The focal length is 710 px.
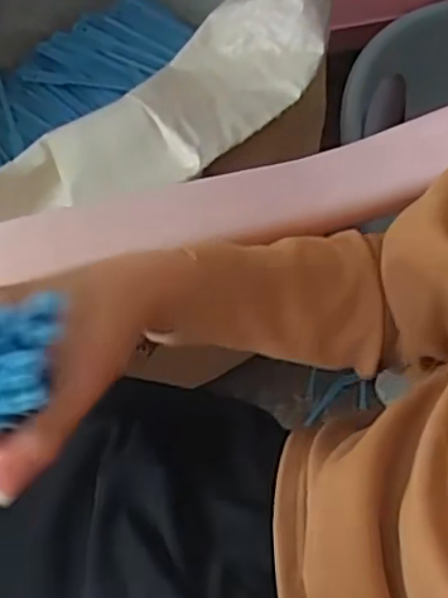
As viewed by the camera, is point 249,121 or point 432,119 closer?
point 432,119

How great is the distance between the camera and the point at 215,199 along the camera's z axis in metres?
0.402

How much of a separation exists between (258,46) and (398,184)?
16.0 cm

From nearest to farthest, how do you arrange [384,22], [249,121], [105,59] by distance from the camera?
[249,121] < [105,59] < [384,22]

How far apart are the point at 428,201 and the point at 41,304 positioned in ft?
0.686

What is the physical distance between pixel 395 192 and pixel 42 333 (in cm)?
25.0

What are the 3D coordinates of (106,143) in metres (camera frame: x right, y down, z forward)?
(-0.075, -0.100, 0.451)

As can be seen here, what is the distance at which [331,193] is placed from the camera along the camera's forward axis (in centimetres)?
40.6

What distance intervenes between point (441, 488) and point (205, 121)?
26.4cm

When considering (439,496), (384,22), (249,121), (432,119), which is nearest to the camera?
(439,496)

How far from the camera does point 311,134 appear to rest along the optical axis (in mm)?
615

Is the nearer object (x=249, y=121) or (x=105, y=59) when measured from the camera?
(x=249, y=121)

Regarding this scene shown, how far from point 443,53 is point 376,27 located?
8.6 cm

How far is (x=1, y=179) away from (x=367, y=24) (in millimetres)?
567

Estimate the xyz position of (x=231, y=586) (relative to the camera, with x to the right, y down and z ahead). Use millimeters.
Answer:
(4, 140, 350)

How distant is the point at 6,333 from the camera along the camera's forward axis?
0.216 meters

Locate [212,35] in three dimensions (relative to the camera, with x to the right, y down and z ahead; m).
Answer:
(-0.008, -0.190, 0.508)

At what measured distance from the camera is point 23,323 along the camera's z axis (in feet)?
0.708

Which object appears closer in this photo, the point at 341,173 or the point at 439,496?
the point at 439,496

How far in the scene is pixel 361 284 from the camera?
1.228 ft

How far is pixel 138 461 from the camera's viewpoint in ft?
1.309

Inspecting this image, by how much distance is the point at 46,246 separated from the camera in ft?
1.277

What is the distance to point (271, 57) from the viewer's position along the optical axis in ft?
1.585
